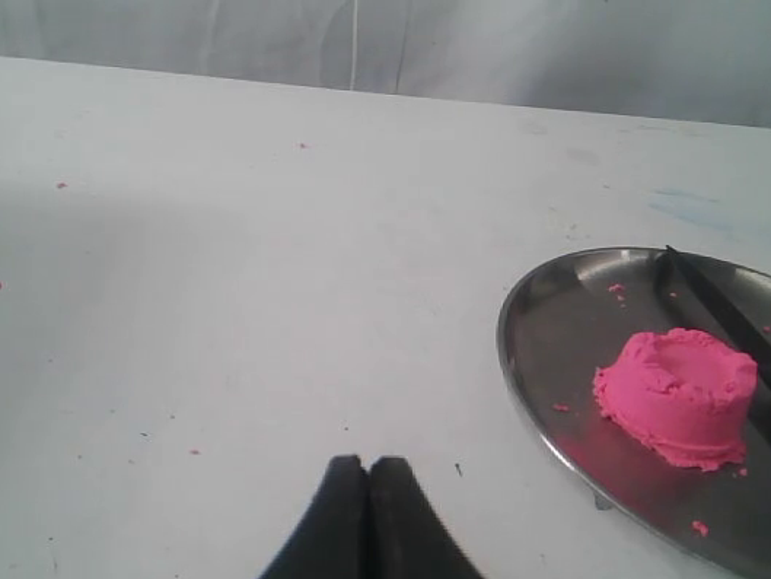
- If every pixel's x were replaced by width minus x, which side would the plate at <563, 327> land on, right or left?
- left
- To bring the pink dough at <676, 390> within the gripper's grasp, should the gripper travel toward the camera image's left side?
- no
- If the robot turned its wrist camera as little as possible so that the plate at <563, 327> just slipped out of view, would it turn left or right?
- left
